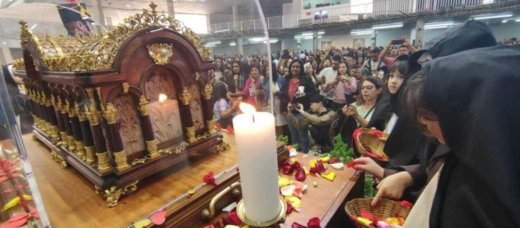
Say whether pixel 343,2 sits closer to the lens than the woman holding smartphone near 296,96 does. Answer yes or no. no
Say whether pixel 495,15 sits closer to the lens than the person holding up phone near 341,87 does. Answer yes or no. yes
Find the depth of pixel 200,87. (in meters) 2.218 m from the camera.
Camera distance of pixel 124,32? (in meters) 1.717 m or so.
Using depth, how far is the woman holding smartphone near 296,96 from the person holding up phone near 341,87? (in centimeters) The distance is about 105.7 cm.
